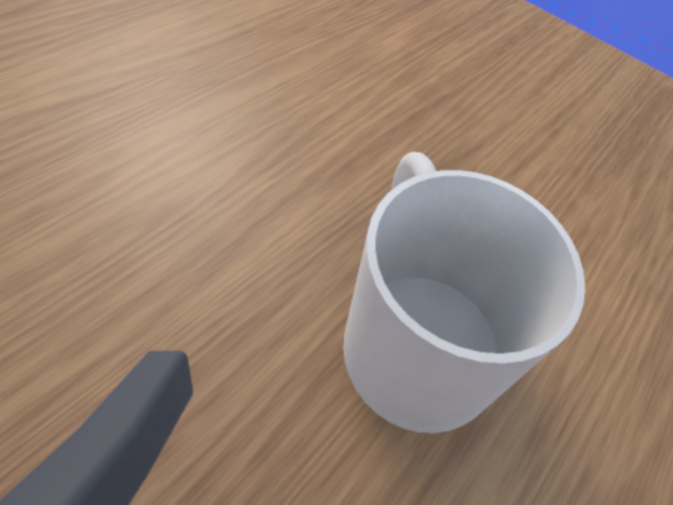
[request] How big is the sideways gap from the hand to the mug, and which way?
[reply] right: 2.9 cm
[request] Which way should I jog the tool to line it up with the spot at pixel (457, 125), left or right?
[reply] right
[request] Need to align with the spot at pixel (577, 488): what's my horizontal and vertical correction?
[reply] right: 7.5 cm / down: 12.7 cm
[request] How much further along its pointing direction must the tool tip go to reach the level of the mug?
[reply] 15.1 cm
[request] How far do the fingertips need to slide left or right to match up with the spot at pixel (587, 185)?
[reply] right: 13.4 cm
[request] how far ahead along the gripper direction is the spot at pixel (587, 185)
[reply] 24.4 cm
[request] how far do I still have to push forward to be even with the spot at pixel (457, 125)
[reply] 27.7 cm
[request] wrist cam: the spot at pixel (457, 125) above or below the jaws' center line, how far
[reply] up: 0.3 cm
